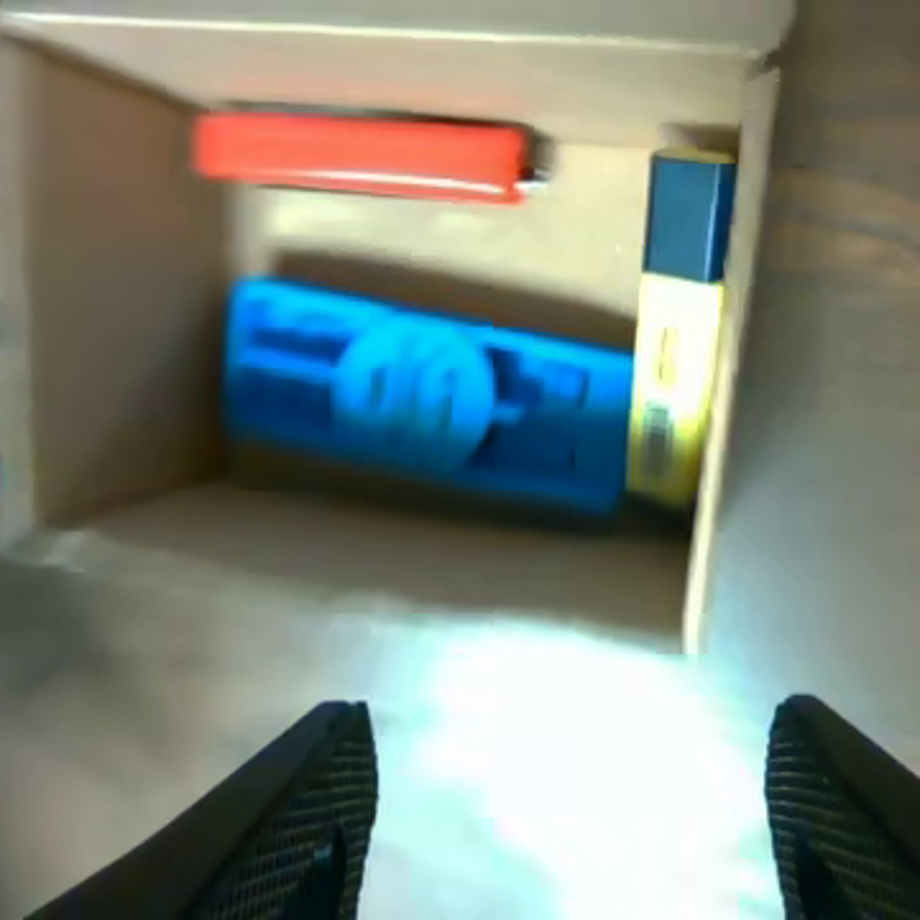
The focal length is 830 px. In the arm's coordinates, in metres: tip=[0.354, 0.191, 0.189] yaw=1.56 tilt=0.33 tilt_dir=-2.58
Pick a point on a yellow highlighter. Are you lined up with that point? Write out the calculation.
Yellow highlighter: at (691, 175)
Where the gripper would land: (671, 485)
Offset right in the image ≈ 0.005 m
Offset up in the image ≈ 0.090 m
Image right, in the arm's axes = (cos(yaw), sin(yaw)) = (cos(1.56), sin(1.56)) = (0.011, 1.000)
Image up, in the arm's axes = (-sin(yaw), cos(yaw)) = (-1.000, 0.011)
Move = offset right · image right + offset up · image up = 0.005 · (0.011, 1.000) + 0.090 · (-1.000, 0.011) = (-0.090, 0.006) m
Goal = tip + move = (0.354, 0.191) + (-0.090, 0.006) = (0.264, 0.197) m
Length of the move = √((-0.090)² + 0.006²) = 0.090 m
Lined up (within 0.02 m)? 0.090 ≥ 0.02, so no
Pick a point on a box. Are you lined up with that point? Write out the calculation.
Box: at (118, 241)
Where the gripper would land: (671, 485)
Offset right in the image ≈ -0.166 m
Offset up in the image ≈ 0.074 m
Image right, in the arm's axes = (cos(yaw), sin(yaw)) = (cos(1.56), sin(1.56)) = (0.011, 1.000)
Image up, in the arm's axes = (-sin(yaw), cos(yaw)) = (-1.000, 0.011)
Move = offset right · image right + offset up · image up = -0.166 · (0.011, 1.000) + 0.074 · (-1.000, 0.011) = (-0.076, -0.165) m
Goal = tip + move = (0.354, 0.191) + (-0.076, -0.165) = (0.278, 0.026) m
Length of the move = √((-0.076)² + (-0.165)²) = 0.182 m
Lined up (within 0.02 m)? 0.182 ≥ 0.02, so no
